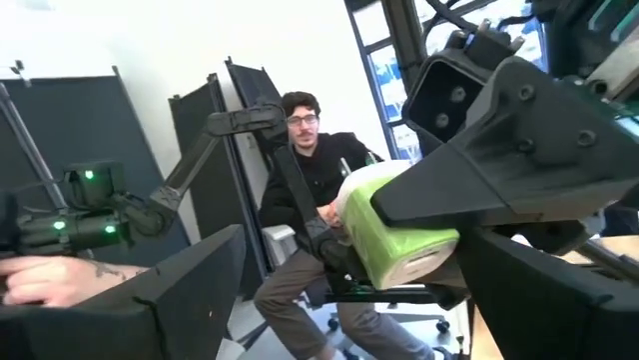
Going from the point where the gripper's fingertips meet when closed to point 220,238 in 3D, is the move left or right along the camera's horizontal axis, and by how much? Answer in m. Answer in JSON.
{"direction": "left", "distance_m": 0.041}

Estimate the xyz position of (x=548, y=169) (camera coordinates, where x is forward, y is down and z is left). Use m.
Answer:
(0.109, -0.004, -0.075)

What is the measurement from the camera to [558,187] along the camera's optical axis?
0.10m

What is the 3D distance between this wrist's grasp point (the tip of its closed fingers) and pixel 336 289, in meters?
0.57

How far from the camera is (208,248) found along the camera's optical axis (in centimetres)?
8.4

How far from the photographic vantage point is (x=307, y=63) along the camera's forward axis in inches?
78.83

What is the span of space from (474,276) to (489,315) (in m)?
0.01

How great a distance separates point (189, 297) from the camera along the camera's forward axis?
0.229ft

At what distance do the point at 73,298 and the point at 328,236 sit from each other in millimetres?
394

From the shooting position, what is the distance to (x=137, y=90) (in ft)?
6.46

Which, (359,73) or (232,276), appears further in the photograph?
(359,73)

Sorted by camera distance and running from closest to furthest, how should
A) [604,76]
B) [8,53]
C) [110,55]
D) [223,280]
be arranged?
[223,280] → [604,76] → [8,53] → [110,55]

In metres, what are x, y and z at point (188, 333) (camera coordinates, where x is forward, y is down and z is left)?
(0.070, 0.033, 0.030)

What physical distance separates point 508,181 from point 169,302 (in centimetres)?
10.3

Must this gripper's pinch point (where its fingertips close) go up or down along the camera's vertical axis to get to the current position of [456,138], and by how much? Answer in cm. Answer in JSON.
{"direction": "up", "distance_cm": 3.4}

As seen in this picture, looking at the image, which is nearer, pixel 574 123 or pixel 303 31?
pixel 574 123

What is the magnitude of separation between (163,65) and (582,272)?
7.503ft

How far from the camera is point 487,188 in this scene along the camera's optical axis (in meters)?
0.10

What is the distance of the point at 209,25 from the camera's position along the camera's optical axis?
1961 mm

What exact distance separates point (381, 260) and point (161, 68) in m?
2.25

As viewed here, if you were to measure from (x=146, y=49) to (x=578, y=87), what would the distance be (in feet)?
7.64

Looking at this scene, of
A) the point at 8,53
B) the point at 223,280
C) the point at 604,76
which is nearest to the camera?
the point at 223,280

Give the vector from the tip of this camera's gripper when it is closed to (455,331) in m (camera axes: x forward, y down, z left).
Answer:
(0.355, 0.198, -0.175)

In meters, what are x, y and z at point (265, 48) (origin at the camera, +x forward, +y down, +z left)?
(1.981, -0.807, 0.379)

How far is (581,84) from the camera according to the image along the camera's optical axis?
110 millimetres

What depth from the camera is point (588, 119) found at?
0.10 meters

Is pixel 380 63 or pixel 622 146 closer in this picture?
pixel 622 146
